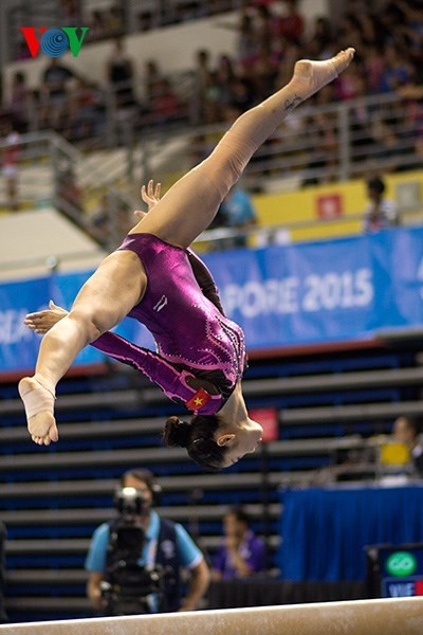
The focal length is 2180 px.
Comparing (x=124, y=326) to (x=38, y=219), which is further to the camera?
(x=38, y=219)

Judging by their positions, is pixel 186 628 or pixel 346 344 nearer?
pixel 186 628

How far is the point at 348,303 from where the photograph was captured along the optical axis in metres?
16.3

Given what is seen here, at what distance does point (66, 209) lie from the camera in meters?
20.7

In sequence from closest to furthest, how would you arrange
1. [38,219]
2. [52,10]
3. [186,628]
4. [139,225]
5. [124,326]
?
[186,628]
[139,225]
[124,326]
[38,219]
[52,10]

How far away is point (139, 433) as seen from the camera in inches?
831

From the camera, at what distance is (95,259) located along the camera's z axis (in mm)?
19570

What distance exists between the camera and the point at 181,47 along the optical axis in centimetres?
2529

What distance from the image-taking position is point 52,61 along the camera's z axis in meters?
24.9

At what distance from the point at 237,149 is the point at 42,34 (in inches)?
33.5

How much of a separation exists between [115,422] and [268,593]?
782 centimetres

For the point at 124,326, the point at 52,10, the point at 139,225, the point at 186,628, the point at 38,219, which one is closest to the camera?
the point at 186,628

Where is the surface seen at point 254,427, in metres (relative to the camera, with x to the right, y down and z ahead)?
(0.15, 0.38, 7.56)

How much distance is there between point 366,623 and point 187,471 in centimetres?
1460

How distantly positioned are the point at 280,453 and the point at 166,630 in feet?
44.5

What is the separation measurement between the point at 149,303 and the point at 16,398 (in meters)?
15.5

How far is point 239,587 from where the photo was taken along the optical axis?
13.8 metres

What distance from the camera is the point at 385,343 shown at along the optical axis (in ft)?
56.9

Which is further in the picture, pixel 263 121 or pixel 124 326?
pixel 124 326

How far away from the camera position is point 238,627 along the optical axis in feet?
19.6

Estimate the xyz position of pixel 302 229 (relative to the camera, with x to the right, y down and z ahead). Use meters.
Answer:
(0.81, -0.78, 19.35)

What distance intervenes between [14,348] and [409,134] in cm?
409

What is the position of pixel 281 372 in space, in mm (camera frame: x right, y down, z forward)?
(648, 502, 20054)
